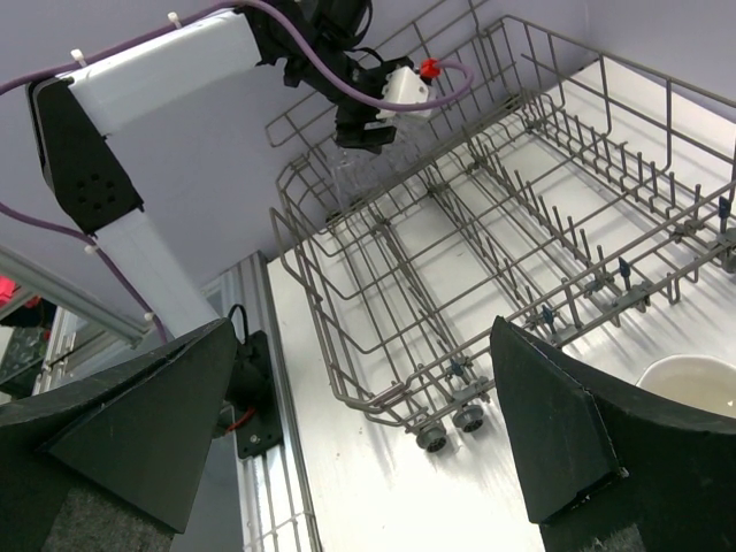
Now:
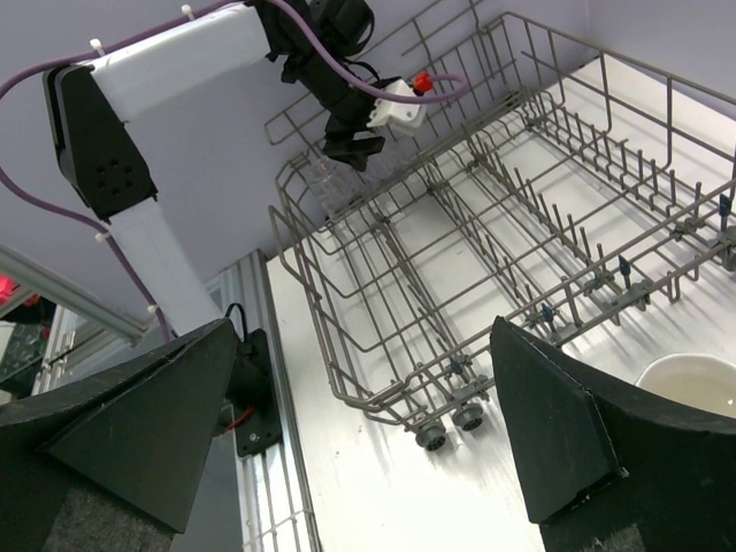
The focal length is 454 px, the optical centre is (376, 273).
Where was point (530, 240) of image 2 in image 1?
[530, 242]
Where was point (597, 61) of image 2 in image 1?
[597, 64]
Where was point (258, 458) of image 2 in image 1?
[258, 459]
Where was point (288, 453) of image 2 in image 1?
[288, 455]
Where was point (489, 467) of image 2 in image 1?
[489, 468]
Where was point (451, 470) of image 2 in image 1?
[452, 472]
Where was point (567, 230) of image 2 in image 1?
[567, 232]
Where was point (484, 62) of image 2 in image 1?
[484, 65]
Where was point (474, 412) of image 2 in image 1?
[474, 413]
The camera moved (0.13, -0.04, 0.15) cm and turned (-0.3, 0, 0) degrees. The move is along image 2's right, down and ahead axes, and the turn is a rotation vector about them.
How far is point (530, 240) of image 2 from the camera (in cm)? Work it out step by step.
In image 1: (530, 242)
Lens distortion: small
Corrected for the turn = (530, 242) rotated by (0.3, 0, 0) degrees = (530, 240)
Disparity in x = 530 - 530 = 0 px, too small to triangulate
Depth ≈ 60.9 cm
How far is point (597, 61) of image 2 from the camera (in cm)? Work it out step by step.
In image 1: (597, 64)
Lens distortion: small
Corrected for the turn = (597, 64) rotated by (0.3, 0, 0) degrees = (598, 61)
Disparity in x = 598 - 597 = 1 px, too small to triangulate
Depth ≈ 76.0 cm
